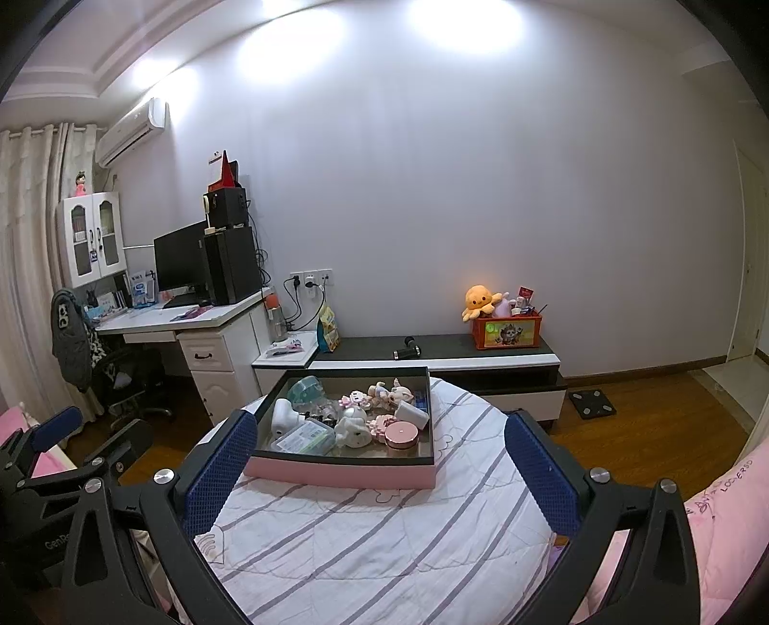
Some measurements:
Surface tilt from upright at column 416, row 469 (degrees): 4
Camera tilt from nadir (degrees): 73
